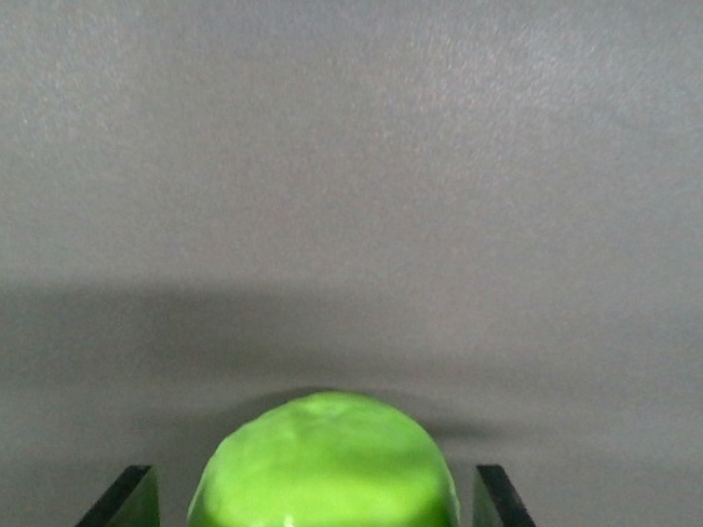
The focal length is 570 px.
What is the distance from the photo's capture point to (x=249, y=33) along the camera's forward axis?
0.556 feet

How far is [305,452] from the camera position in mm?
141

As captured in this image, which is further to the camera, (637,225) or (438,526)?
(637,225)

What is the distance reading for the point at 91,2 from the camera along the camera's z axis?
167 millimetres

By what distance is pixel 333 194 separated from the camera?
6.91 inches

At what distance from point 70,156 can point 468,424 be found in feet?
0.49

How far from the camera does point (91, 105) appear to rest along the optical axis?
0.558 feet

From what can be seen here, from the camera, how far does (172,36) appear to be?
0.554ft

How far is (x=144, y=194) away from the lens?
17.4 cm

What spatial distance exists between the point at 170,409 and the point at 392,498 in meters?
0.08

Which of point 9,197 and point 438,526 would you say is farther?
point 9,197

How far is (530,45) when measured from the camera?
0.566 ft

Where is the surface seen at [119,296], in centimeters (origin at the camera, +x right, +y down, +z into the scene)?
(-7.3, 1.0, 17.7)

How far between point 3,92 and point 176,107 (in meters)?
0.05

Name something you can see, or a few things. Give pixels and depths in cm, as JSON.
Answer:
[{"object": "apple", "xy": [318, 507], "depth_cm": 13.0}]

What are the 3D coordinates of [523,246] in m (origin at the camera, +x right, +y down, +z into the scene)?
(0.053, -0.005, 0.179)

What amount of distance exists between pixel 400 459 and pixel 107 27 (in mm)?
147
